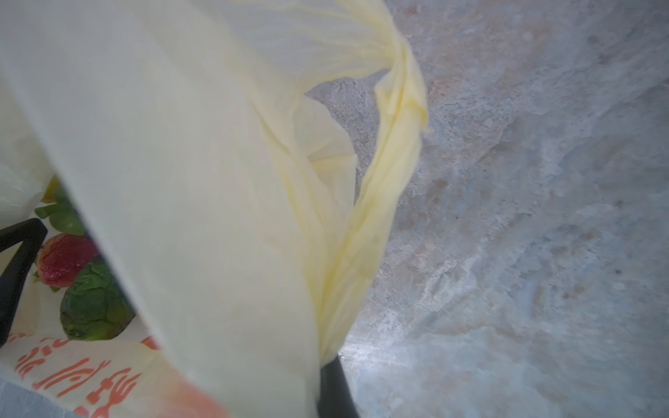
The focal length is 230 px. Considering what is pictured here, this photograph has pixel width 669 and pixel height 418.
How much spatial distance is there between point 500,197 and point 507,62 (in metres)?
0.09

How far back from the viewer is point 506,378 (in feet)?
0.51

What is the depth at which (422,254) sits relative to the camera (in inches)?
6.71

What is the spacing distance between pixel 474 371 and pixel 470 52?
207 mm

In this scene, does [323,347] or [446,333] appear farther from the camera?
[446,333]

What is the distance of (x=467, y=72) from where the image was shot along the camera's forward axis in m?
0.16

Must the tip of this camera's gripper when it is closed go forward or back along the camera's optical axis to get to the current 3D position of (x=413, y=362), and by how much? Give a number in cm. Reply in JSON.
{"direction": "forward", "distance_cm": 7.6}

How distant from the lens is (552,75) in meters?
0.15

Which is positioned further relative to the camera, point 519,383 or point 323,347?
point 519,383

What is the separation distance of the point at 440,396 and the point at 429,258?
9.1cm

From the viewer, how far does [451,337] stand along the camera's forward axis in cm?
16.5

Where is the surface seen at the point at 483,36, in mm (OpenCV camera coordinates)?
(114, -112, 162)

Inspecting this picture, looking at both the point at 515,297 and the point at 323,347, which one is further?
the point at 515,297

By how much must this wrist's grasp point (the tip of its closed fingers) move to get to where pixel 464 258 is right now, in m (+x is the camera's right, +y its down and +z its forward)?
(0.101, -0.018, 0.068)

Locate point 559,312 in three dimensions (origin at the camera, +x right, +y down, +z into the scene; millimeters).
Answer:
(153, 61, 149)

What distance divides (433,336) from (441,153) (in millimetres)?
123

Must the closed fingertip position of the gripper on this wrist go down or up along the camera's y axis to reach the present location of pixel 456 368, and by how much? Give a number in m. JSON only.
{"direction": "down", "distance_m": 0.053}

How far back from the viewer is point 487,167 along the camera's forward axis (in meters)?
0.16

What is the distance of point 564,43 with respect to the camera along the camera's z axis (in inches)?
5.91

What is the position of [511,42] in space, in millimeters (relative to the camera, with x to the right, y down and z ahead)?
(130, -105, 158)

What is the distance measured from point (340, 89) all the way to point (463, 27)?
0.306 ft

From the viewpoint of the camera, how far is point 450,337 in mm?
165

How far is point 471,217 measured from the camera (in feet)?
0.53

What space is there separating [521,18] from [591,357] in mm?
208

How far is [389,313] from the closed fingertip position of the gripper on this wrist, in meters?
0.10
